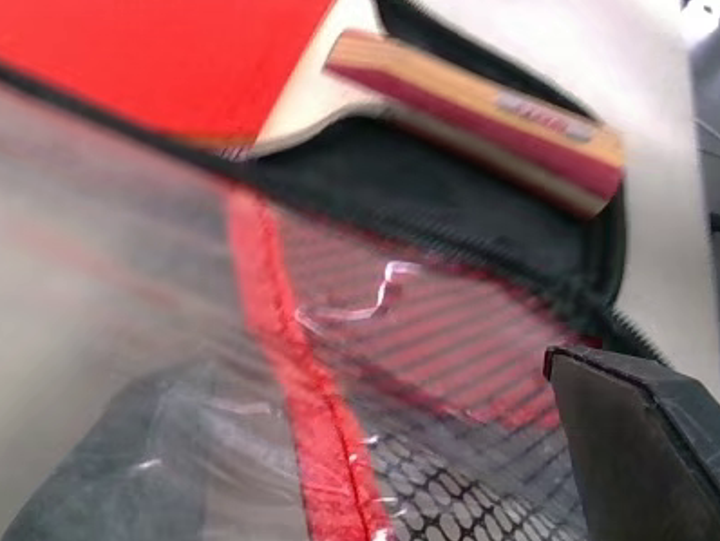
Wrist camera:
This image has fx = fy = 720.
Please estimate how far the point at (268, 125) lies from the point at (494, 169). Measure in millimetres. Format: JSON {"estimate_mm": 80}
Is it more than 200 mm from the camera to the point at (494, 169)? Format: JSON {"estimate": true}
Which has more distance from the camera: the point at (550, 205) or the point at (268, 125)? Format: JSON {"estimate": "point at (550, 205)"}
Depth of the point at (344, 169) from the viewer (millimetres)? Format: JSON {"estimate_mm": 228}
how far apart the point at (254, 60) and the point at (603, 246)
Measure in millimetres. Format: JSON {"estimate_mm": 133}
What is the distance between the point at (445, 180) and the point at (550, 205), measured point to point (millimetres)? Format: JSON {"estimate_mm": 39}
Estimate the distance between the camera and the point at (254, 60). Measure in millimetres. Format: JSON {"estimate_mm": 229}
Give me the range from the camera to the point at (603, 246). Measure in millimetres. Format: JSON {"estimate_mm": 247}
